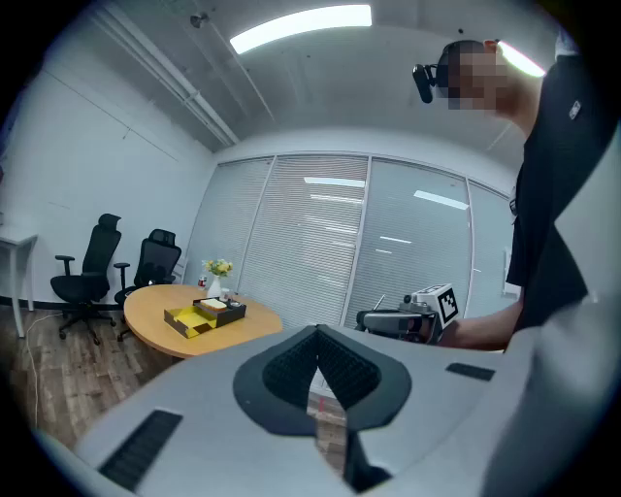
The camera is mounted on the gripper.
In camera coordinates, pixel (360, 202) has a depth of 1.28 meters.
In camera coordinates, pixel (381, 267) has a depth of 1.14 meters.
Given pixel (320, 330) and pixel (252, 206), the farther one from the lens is pixel (252, 206).
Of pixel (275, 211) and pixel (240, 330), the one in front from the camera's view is pixel (240, 330).
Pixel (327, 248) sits 1.28 meters from the camera.
